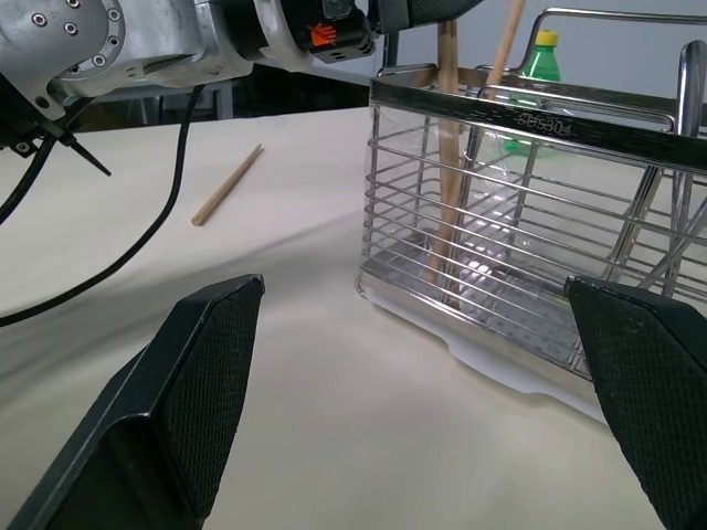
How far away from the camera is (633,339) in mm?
76

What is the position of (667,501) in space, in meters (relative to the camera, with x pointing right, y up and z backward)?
(0.051, -0.038, -0.068)

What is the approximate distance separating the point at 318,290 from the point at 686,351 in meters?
0.261

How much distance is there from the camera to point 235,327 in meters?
0.083

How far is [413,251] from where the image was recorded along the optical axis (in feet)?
0.845

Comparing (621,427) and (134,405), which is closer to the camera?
(134,405)

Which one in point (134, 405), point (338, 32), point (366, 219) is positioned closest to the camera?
point (134, 405)

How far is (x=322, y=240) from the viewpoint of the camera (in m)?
0.382

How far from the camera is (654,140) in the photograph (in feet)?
0.495

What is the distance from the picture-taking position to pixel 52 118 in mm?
216

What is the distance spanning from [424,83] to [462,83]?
0.022m

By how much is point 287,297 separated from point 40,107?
0.175 meters

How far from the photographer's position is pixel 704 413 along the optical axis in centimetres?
6.1

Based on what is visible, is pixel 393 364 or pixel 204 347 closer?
pixel 204 347

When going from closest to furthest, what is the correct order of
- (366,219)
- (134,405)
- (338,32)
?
(134,405) → (338,32) → (366,219)

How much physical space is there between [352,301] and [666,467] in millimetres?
240

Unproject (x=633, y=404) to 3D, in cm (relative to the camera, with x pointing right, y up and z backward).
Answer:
(5.1, -2.5, -7.7)

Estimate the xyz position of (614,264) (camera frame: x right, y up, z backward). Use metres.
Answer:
(0.113, 0.000, -0.182)

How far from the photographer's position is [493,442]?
8.12 inches

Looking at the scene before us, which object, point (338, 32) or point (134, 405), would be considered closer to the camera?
point (134, 405)

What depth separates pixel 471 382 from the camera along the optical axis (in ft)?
0.785

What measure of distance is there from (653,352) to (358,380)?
18.0 centimetres

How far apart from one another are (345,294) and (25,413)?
7.61 inches
